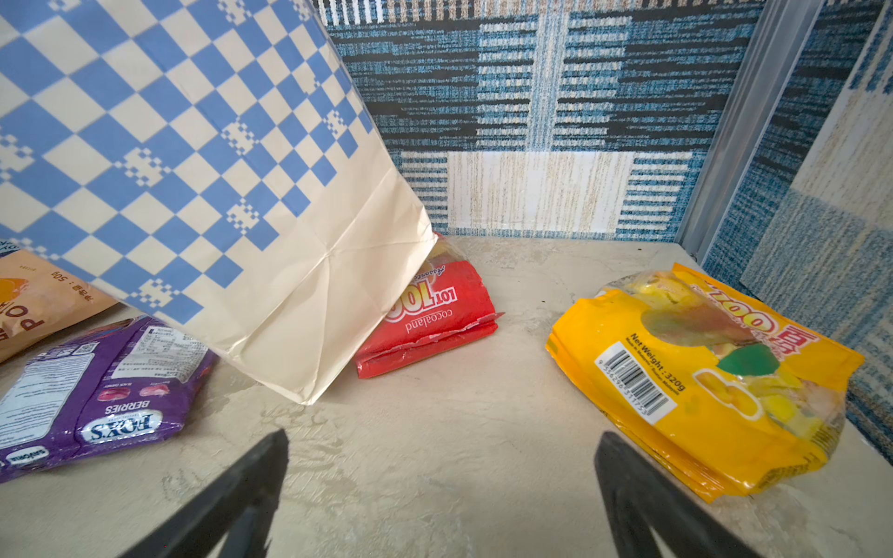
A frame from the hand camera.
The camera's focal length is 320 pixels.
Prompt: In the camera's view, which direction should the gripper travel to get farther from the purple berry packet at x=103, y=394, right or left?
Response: right

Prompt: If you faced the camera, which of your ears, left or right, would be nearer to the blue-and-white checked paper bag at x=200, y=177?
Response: right

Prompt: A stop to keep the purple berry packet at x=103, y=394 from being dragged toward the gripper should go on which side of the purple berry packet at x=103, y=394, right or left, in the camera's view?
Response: right

